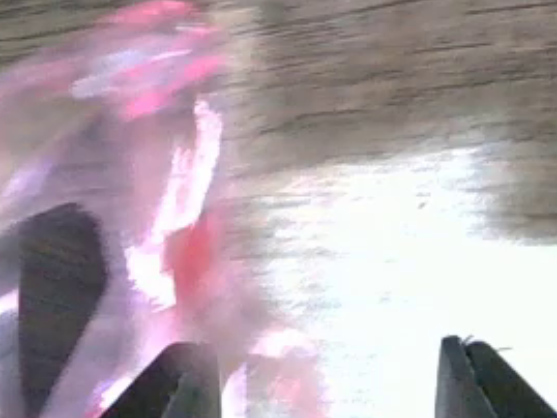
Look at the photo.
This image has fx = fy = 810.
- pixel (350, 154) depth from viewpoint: 11.4cm
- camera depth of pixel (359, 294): 12.5cm
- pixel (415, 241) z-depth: 11.7cm
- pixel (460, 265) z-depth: 11.7cm
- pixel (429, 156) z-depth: 11.0cm
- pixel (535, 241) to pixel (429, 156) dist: 1.8cm
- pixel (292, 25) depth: 10.8cm
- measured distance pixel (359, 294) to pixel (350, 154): 2.3cm
